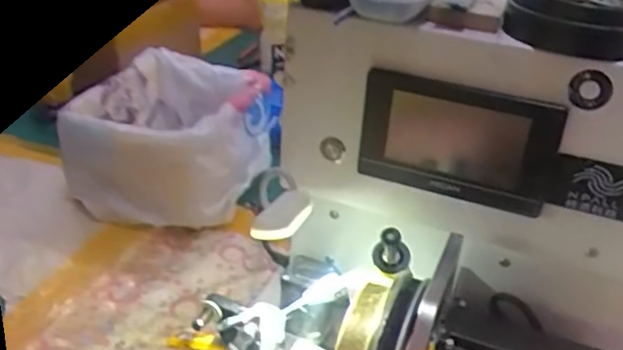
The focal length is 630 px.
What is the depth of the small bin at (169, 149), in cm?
89.7
